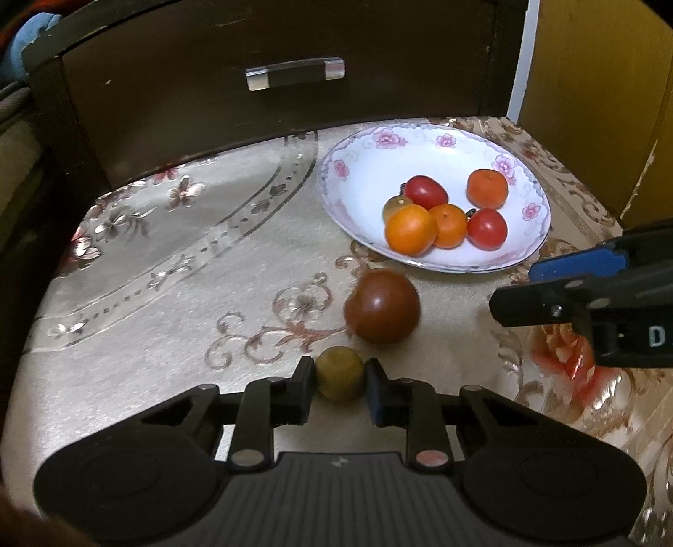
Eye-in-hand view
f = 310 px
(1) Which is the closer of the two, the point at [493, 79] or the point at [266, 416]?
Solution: the point at [266, 416]
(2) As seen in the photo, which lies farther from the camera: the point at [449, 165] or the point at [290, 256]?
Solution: the point at [449, 165]
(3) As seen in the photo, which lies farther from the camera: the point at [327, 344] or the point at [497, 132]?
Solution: the point at [497, 132]
